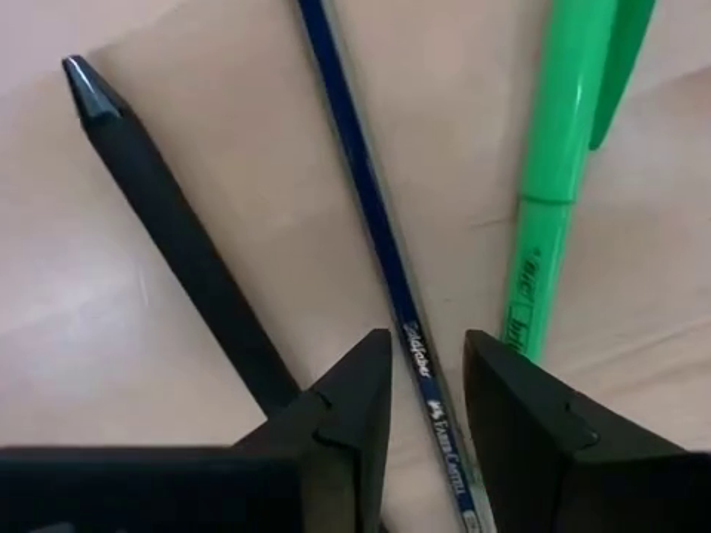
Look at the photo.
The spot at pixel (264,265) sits 4.3 in from the camera.
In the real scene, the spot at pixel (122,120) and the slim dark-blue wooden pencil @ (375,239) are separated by 2.1 in, point to point.
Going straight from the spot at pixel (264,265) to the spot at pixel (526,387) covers 2.4 in.
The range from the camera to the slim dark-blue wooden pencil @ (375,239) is 4.1 in.
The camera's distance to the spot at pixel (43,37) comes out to 3.8 in.
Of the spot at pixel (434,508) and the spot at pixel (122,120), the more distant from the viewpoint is the spot at pixel (434,508).
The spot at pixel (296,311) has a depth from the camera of 4.4 in.
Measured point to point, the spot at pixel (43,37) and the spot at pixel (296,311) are 2.9 in apart.
